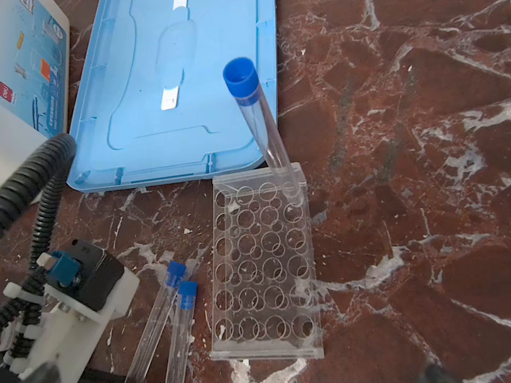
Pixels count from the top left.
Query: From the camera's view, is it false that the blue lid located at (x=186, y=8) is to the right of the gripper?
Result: Yes.
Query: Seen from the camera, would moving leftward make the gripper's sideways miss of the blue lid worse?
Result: No.
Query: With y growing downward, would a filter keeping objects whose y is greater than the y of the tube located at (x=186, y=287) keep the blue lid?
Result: No.
